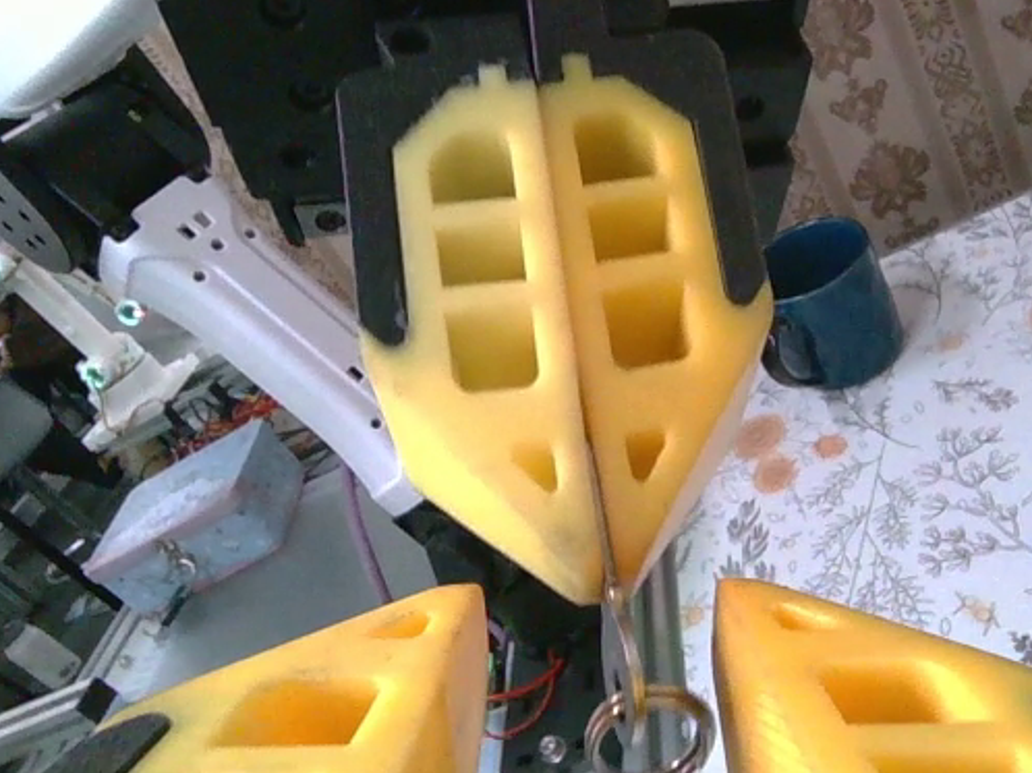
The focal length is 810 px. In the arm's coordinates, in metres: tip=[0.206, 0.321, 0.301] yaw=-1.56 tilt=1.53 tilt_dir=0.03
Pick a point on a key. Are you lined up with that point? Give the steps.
Key: at (599, 502)
Going straight down, the gripper lands at: (600, 620)
Gap right in the picture: about 0.006 m
Gap up in the picture: about 0.006 m
Picture right, in the arm's axes = (cos(yaw), sin(yaw)) = (cos(-1.56), sin(-1.56)) = (0.011, -1.000)
Picture up, in the arm's axes = (-sin(yaw), cos(yaw)) = (1.000, 0.011)
Move = gap right * picture right + gap up * picture up = 0.006 * (0.011, -1.000) + 0.006 * (1.000, 0.011) = (0.006, -0.006) m
New position = tip + move = (0.206, 0.321) + (0.006, -0.006) = (0.212, 0.315) m
Distance to move = sqrt(0.006^2 + (-0.006)^2) = 0.008 m
Lined up (within 0.02 m)? 0.008 < 0.02, so yes
